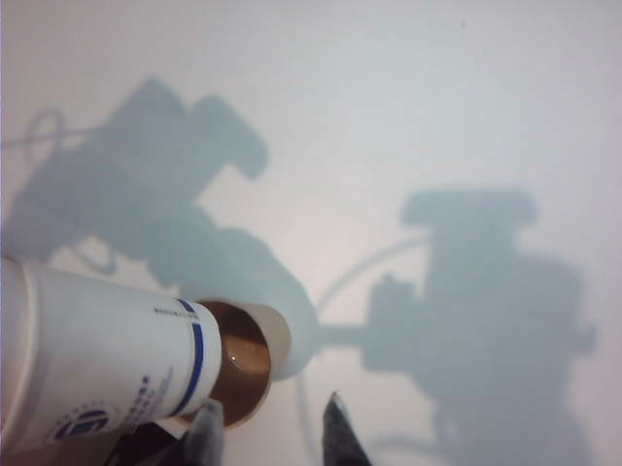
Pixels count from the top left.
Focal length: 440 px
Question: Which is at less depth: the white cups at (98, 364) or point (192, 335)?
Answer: the white cups at (98, 364)

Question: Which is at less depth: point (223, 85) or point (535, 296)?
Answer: point (535, 296)

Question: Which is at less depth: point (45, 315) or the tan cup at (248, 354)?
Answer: point (45, 315)

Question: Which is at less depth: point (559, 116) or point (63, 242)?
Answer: point (559, 116)

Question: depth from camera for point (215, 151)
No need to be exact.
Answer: 15 inches

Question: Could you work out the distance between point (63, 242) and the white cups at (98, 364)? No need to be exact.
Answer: 11 inches

